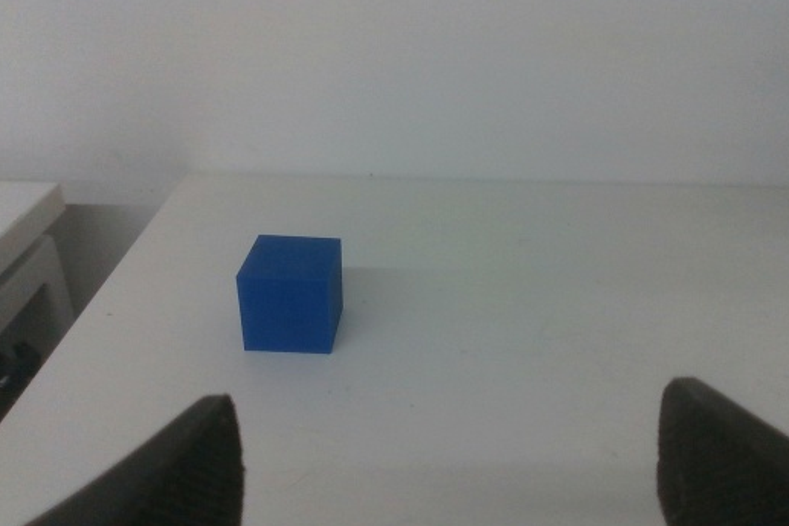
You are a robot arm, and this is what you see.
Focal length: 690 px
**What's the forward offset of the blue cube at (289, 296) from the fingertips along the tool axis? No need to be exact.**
~26 centimetres.

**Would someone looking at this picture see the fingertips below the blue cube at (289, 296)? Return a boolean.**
True.

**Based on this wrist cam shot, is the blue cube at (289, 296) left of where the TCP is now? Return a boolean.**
True

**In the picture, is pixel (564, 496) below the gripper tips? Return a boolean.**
True.

